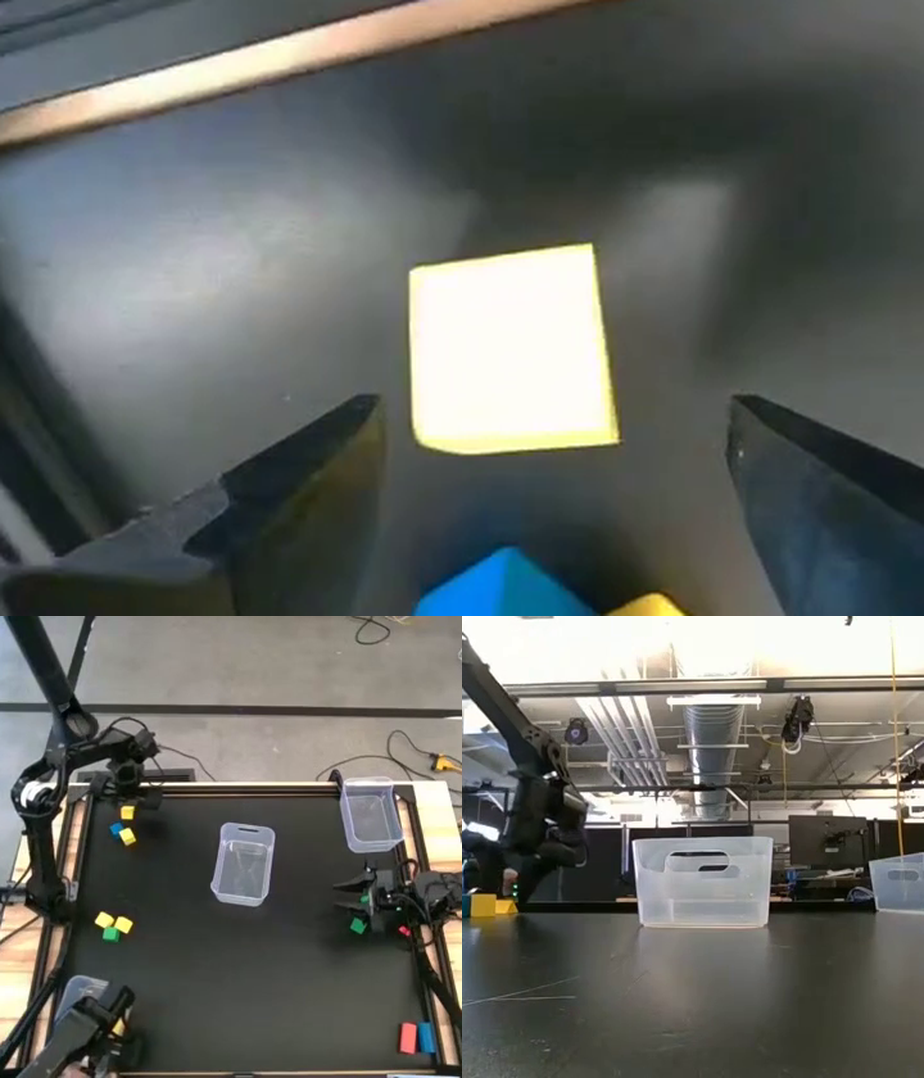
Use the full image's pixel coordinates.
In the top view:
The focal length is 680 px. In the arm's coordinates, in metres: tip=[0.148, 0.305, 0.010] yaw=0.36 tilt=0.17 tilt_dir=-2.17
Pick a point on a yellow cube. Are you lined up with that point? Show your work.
Yellow cube: at (513, 348)
Going straight down, the gripper lands at: (563, 391)
Offset right in the picture: about -0.007 m
Offset up in the picture: about 0.016 m
Picture right, in the arm's axes = (cos(yaw), sin(yaw)) = (cos(0.36), sin(0.36)) = (0.936, 0.352)
Picture up, in the arm's axes = (-sin(yaw), cos(yaw)) = (-0.352, 0.936)
Move = offset right * picture right + offset up * picture up = -0.007 * (0.936, 0.352) + 0.016 * (-0.352, 0.936) = (-0.012, 0.013) m
Goal = tip + move = (0.148, 0.305) + (-0.012, 0.013) = (0.136, 0.318) m
Length of the move = sqrt((-0.012)^2 + 0.013^2) = 0.018 m
Lined up (within 0.02 m)? 0.018 < 0.02, so yes
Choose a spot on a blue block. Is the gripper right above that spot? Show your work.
Blue block: at (502, 614)
Going straight down, the gripper lands at: (563, 391)
Offset right in the picture: about -0.009 m
Offset up in the picture: about -0.044 m
Picture right, in the arm's axes = (cos(yaw), sin(yaw)) = (cos(0.36), sin(0.36)) = (0.936, 0.352)
Picture up, in the arm's axes = (-sin(yaw), cos(yaw)) = (-0.352, 0.936)
Move = offset right * picture right + offset up * picture up = -0.009 * (0.936, 0.352) + (-0.044) * (-0.352, 0.936) = (0.007, -0.044) m
Goal = tip + move = (0.148, 0.305) + (0.007, -0.044) = (0.155, 0.261) m
Length of the move = sqrt(0.007^2 + (-0.044)^2) = 0.045 m
Lined up (within 0.02 m)? 0.045 >= 0.02, so no
